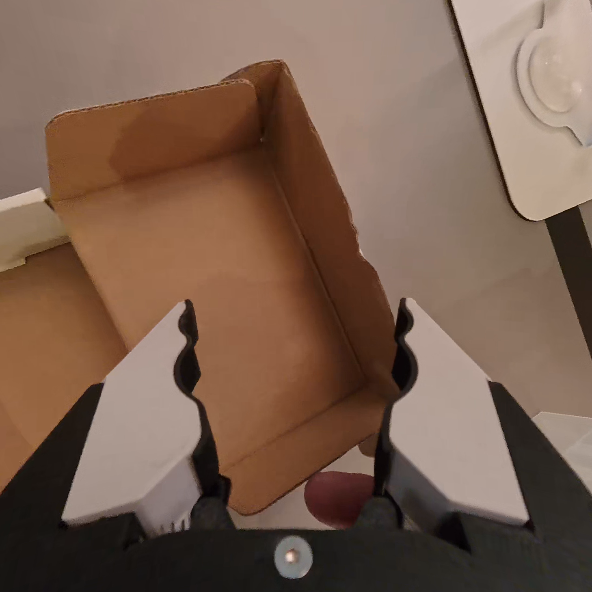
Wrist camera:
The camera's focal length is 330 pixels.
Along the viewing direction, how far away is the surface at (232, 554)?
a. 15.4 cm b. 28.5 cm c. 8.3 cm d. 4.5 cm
d
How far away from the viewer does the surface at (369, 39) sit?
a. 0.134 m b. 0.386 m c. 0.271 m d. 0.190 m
c
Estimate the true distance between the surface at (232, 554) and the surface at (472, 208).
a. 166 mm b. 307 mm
b
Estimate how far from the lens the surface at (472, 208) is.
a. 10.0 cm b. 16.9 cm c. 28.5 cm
c
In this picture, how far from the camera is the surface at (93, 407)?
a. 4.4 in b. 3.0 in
b
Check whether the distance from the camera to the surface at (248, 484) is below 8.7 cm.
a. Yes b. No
b
